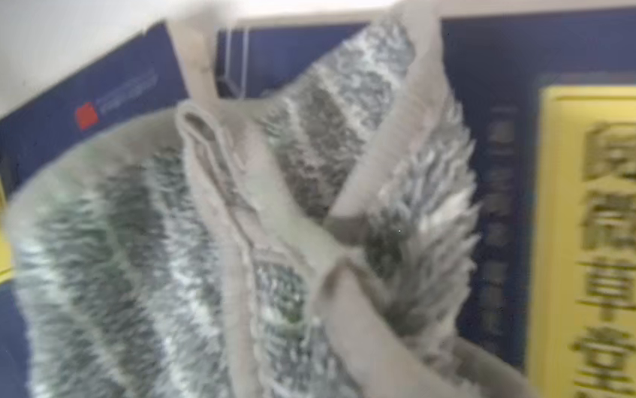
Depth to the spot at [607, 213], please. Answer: 0.104 m or so.
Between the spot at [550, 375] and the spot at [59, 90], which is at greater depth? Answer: The spot at [59, 90] is deeper.
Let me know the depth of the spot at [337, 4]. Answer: Roughly 0.134 m.
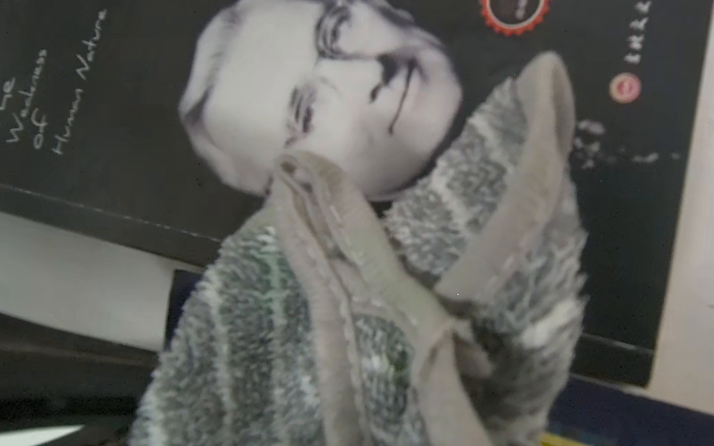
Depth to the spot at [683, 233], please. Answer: 0.097 m or so.
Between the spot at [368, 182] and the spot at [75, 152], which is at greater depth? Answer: The spot at [75, 152] is deeper.
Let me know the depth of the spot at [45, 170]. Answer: Roughly 0.160 m.
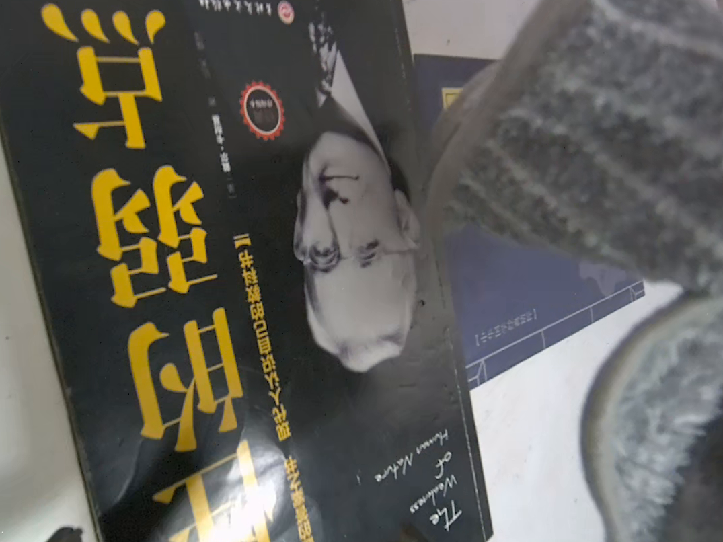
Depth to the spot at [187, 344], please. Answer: 0.121 m or so.
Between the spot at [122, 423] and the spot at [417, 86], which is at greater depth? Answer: The spot at [417, 86] is deeper.
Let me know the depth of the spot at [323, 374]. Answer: Roughly 0.153 m.
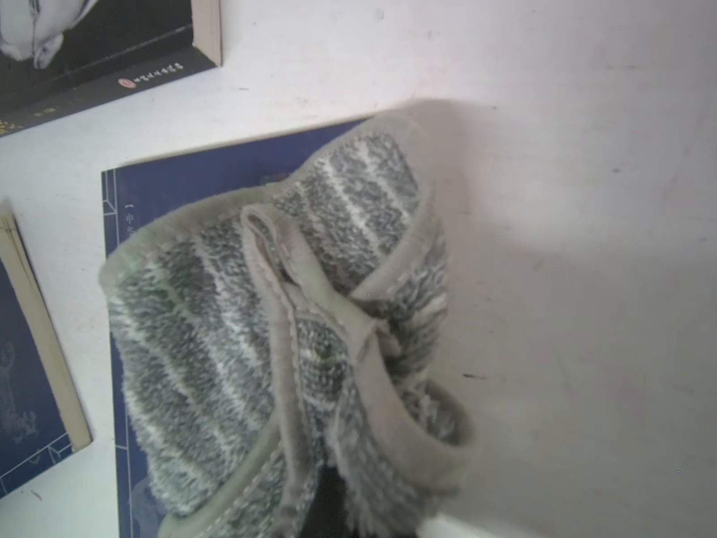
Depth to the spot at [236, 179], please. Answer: 0.117 m or so.
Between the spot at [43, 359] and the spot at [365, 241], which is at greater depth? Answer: The spot at [43, 359] is deeper.
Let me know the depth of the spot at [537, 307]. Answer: Roughly 0.091 m.
